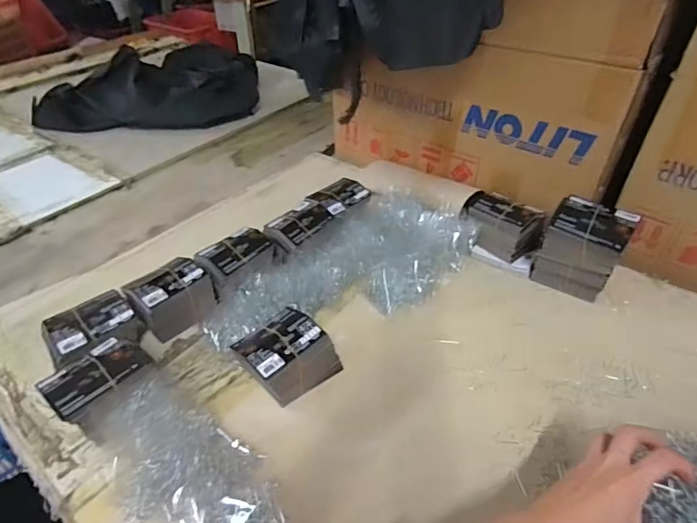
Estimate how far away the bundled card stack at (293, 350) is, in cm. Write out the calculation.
Endpoints: (255, 378), (325, 332)
Real size: about 11.0 cm
Apparent size = sqrt((325 - 255)^2 + (378 - 332)^2) = 84 px
Focal length: about 450 px
Distance = focal length * real size / apparent size = 450 * 11.0 / 84 = 58.9 cm
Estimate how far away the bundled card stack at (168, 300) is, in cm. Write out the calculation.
Endpoints: (139, 317), (210, 274)
Real size: about 12.1 cm
Apparent size = sqrt((210 - 139)^2 + (317 - 274)^2) = 83 px
Distance = focal length * real size / apparent size = 450 * 12.1 / 83 = 65.6 cm
